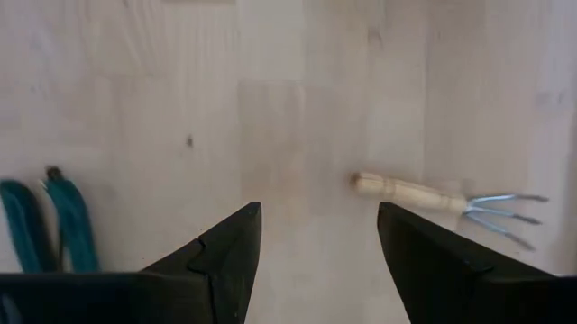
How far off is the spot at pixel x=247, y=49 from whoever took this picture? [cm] Somewhere near 20.8 cm.
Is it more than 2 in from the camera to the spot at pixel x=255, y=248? Yes
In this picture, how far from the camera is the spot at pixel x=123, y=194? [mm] 208 mm from the camera.
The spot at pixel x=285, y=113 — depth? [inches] Estimated at 8.6 in.
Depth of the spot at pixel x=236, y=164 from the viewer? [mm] Roughly 217 mm.
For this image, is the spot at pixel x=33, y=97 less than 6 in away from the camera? No
